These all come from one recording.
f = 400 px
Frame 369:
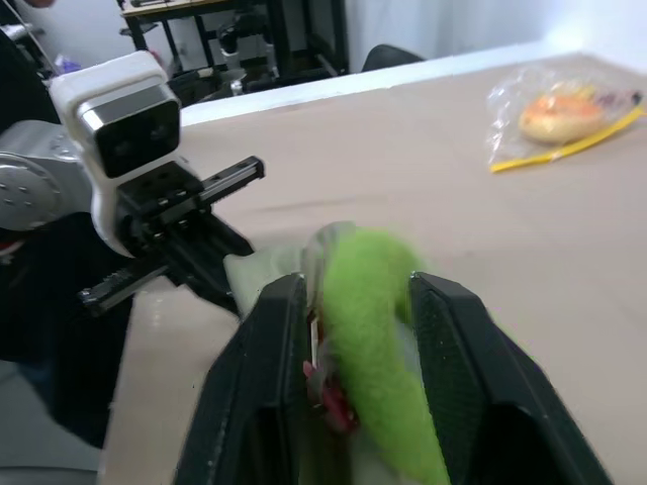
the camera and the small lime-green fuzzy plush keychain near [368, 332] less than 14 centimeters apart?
yes
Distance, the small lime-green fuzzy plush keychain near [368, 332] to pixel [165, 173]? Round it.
about 16 centimeters
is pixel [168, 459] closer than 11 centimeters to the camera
no
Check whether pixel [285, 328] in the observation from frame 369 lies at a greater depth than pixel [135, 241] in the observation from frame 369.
no
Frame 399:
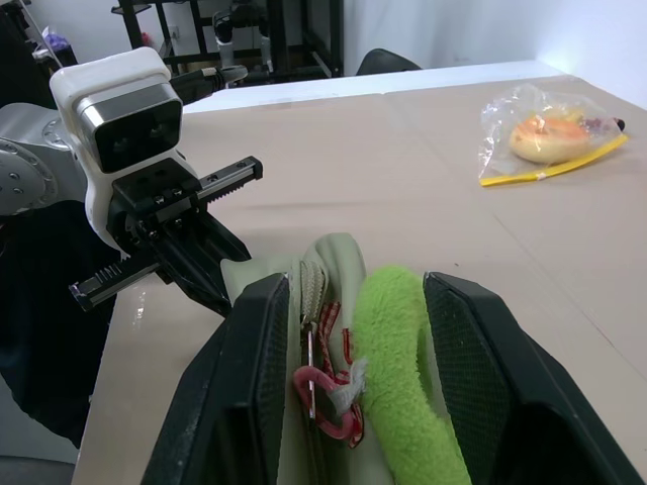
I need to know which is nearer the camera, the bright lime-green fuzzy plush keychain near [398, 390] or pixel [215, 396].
pixel [215, 396]
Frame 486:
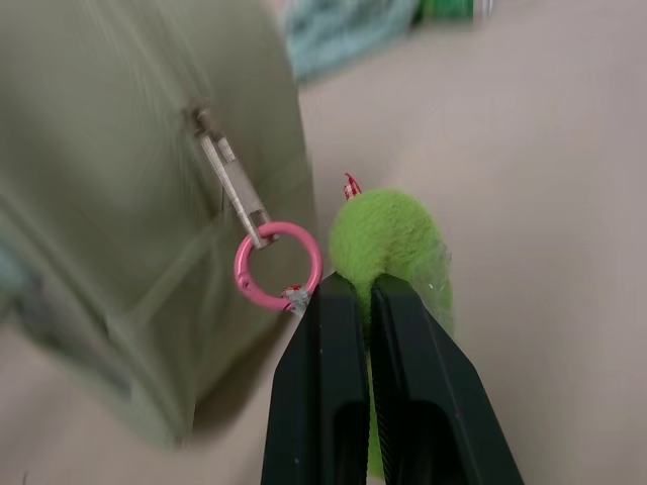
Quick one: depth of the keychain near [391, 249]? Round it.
about 9 centimeters
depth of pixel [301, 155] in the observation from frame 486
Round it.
about 15 centimeters
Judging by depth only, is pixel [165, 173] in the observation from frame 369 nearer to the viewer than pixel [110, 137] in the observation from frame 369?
no
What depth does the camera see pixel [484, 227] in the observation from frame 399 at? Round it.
about 40 centimeters
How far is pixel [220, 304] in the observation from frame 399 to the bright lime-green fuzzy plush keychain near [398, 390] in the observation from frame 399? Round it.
about 9 centimeters
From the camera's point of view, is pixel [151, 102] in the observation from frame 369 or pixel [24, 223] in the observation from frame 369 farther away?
pixel [24, 223] in the observation from frame 369
